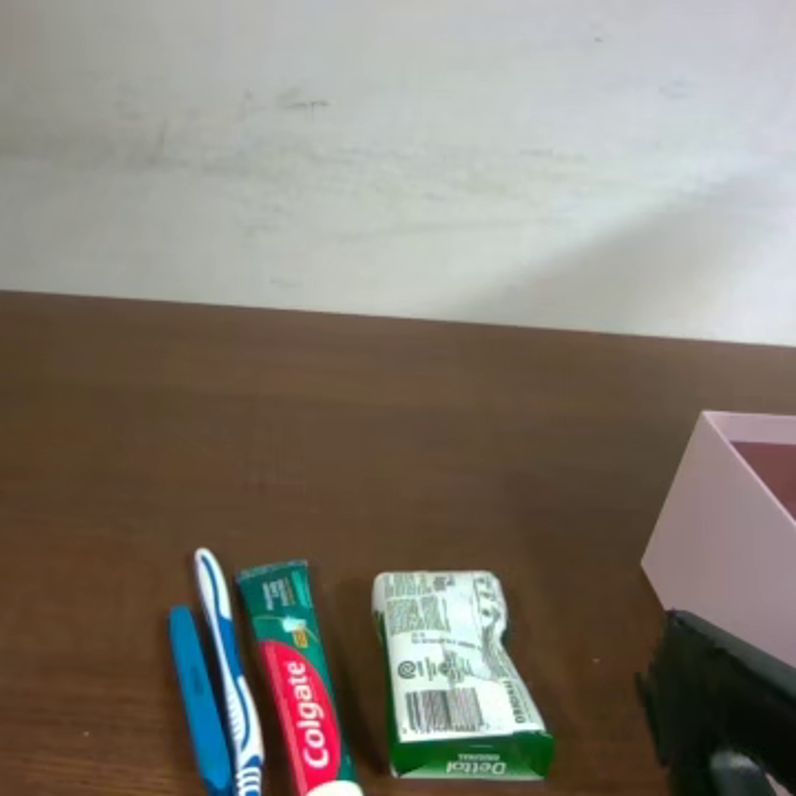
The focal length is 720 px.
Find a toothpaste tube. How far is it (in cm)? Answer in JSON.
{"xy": [273, 584], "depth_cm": 32.8}
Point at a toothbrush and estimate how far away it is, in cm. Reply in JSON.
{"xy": [244, 726], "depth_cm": 26.1}
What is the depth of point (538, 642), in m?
0.320
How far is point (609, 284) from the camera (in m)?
0.608
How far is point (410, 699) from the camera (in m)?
0.256
